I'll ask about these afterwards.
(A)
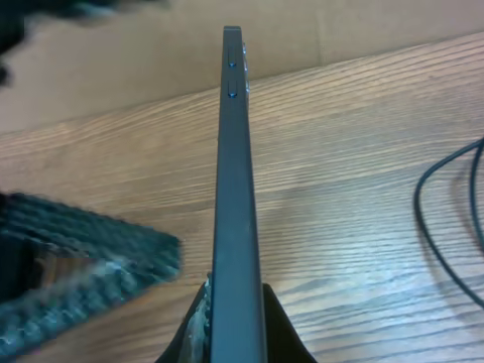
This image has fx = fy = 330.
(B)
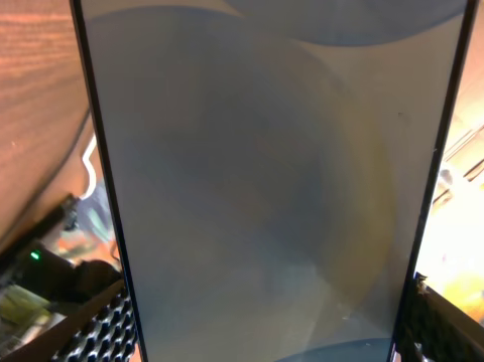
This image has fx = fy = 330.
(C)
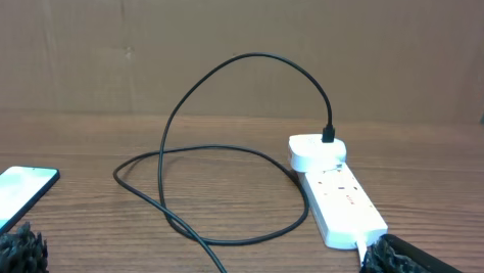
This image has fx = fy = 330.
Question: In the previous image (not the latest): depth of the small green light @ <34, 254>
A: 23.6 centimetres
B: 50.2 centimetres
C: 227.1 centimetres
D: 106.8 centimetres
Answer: B

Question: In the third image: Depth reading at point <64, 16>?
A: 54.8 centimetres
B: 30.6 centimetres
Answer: A

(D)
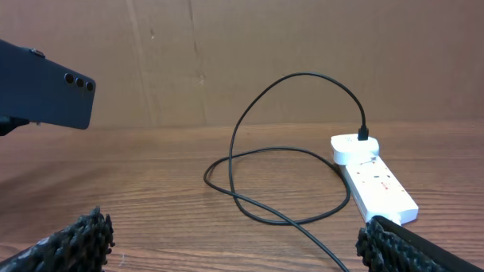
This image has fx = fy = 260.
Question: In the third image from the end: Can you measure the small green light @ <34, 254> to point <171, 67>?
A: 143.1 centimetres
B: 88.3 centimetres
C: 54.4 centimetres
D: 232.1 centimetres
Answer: C

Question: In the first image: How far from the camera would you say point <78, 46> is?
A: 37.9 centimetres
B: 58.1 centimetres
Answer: A

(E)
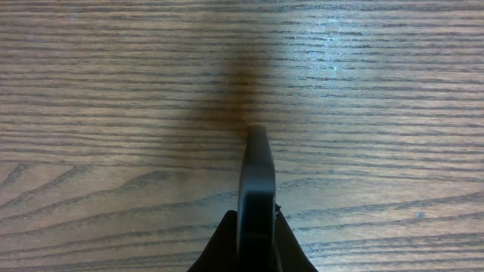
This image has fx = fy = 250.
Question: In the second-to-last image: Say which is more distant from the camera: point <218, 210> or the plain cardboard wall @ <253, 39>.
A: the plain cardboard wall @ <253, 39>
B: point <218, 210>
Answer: A

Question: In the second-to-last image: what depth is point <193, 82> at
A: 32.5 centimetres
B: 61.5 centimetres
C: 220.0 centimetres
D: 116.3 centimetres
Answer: B

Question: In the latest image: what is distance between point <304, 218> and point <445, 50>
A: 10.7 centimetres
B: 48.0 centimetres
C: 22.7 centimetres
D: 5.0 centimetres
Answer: A

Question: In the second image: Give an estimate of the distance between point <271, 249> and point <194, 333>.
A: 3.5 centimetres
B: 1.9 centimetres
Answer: A

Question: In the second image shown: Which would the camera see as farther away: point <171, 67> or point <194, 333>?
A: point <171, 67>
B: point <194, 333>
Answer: B

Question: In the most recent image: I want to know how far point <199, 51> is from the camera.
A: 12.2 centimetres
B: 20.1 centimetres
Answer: A

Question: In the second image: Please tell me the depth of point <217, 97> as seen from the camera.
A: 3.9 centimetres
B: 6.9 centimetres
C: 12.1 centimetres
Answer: B

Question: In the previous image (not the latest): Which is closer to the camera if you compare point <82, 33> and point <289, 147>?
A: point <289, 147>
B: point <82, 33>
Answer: A

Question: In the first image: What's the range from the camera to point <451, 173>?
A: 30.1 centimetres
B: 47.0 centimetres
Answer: A

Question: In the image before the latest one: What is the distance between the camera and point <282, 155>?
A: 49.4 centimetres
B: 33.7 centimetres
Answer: A

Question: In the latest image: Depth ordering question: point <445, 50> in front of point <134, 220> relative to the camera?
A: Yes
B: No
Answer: A

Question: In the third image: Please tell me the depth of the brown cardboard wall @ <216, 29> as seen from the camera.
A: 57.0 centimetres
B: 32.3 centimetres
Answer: A

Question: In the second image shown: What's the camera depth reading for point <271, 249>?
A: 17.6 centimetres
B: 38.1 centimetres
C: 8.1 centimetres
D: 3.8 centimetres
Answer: C

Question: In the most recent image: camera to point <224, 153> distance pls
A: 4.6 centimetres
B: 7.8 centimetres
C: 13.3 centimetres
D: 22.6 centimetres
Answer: C

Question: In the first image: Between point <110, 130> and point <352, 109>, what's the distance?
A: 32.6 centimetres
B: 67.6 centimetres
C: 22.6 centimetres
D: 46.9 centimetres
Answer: A

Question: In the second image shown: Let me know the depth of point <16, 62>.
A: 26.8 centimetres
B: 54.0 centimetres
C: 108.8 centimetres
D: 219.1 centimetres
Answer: A

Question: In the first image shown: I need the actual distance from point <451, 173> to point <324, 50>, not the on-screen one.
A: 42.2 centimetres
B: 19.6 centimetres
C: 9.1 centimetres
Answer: B

